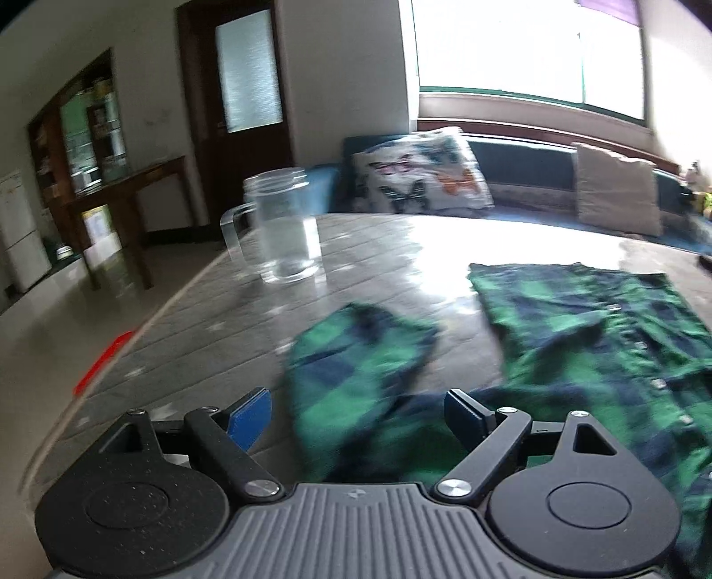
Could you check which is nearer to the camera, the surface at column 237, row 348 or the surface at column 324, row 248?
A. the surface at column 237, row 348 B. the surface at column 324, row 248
A
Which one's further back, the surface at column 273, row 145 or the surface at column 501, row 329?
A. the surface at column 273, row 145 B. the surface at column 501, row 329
A
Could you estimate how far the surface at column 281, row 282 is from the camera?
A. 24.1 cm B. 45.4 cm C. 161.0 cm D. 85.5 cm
B
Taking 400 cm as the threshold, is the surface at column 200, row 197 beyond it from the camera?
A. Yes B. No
B
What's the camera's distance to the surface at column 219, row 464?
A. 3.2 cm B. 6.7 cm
B
